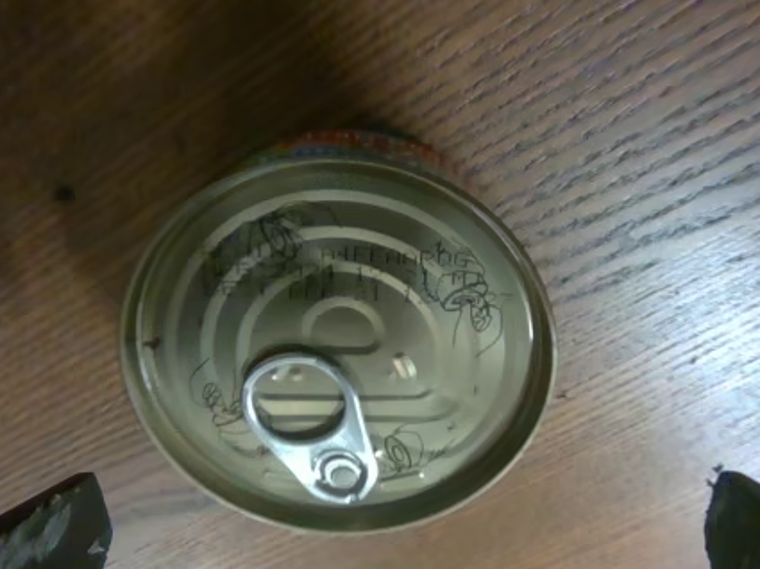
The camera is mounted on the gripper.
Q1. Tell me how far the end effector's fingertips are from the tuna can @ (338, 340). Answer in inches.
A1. Approx. 1.2 in.

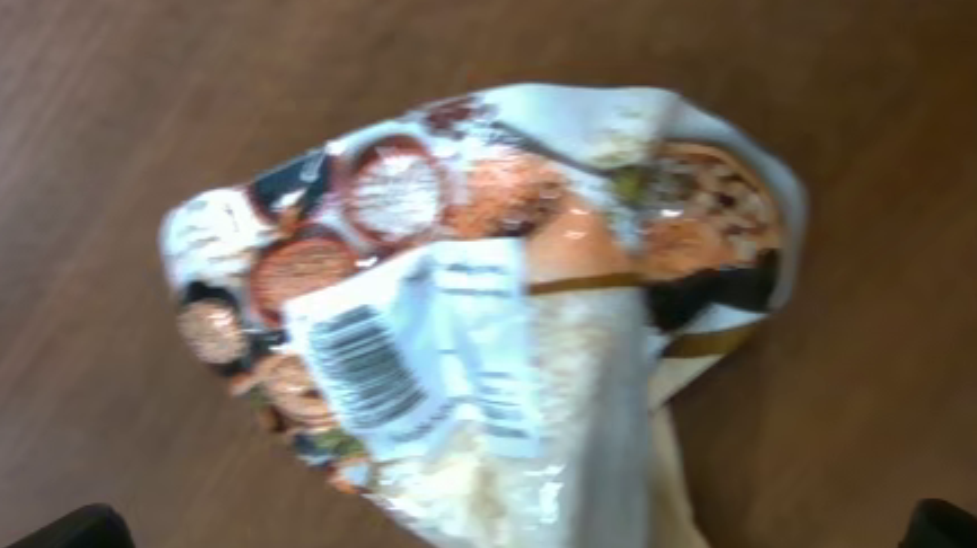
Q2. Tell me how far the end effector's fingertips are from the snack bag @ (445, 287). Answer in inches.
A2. Approx. 2.0 in.

